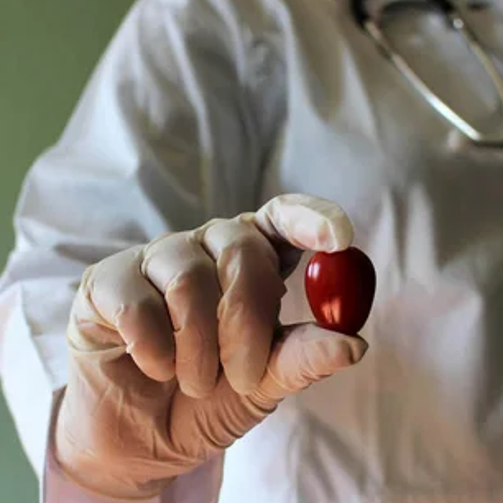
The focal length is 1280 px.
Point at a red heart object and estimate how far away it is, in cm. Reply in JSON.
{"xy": [341, 290], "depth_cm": 45.3}
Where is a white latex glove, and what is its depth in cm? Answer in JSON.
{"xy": [193, 346], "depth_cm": 45.7}
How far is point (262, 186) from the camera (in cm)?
68.6
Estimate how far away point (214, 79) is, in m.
0.663
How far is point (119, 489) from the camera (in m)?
0.567
